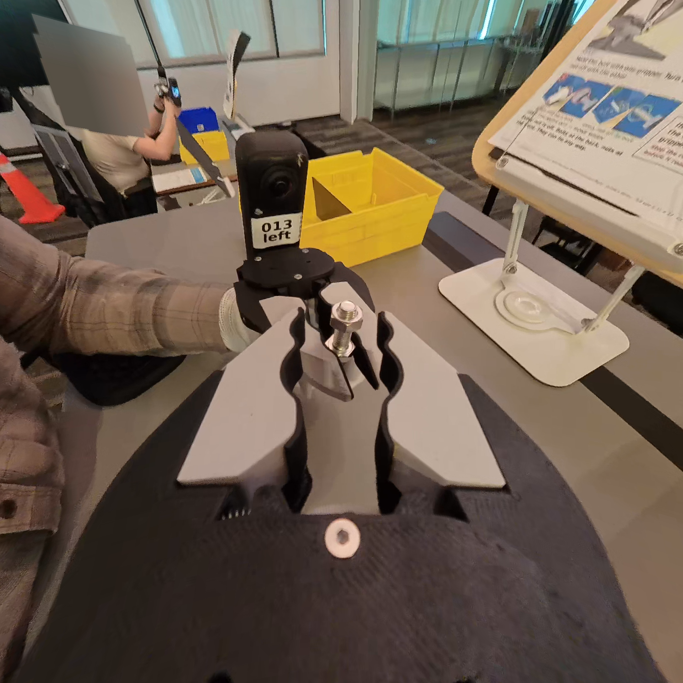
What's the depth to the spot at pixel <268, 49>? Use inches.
154.4 in
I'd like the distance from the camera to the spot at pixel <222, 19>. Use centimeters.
356.7 cm
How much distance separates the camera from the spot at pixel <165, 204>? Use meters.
1.574 m
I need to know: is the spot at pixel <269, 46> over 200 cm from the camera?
yes
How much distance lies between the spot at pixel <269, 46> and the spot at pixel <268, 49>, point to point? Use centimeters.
2.7 cm
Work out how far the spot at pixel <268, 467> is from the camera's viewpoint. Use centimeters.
6.6 cm
